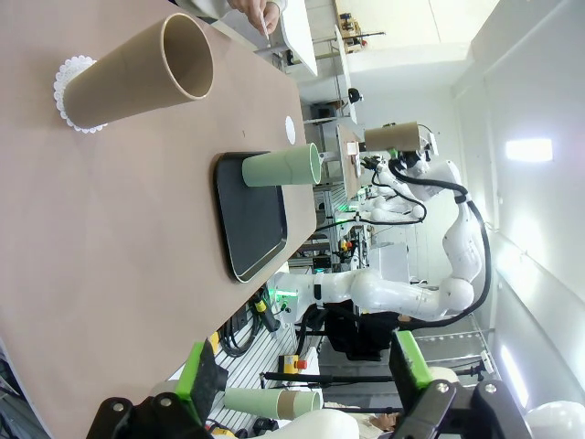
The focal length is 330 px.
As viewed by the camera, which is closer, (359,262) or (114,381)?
(114,381)

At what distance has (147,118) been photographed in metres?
0.427

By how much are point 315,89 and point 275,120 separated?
12.084 feet

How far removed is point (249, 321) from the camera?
39.72 inches

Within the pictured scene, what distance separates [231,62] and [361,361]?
4.184 metres

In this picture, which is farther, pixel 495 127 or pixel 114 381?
pixel 495 127

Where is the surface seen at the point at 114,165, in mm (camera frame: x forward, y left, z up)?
(367, 218, 71)

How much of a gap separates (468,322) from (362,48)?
15.223 ft

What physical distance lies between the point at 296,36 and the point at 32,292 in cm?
147.4

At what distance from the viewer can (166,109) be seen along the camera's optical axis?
1.539ft

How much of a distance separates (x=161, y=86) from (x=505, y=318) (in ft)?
15.167

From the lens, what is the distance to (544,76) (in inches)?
79.31

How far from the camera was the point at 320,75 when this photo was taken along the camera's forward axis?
3.942 meters

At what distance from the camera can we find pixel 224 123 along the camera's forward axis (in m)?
0.651

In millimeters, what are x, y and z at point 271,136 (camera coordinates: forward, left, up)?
(908, 52, 243)

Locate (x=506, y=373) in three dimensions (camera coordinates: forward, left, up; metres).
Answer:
(3.263, -2.755, -1.914)

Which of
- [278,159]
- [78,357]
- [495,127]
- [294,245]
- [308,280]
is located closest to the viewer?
[78,357]

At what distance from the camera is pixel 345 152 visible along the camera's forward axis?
2462 mm

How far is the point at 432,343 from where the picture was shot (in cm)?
423.5

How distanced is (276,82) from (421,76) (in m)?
4.090

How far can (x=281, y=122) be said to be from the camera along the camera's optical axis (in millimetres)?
1001

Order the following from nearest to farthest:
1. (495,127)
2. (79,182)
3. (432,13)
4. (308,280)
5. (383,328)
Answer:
1. (79,182)
2. (308,280)
3. (383,328)
4. (495,127)
5. (432,13)

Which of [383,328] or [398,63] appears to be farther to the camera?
[398,63]
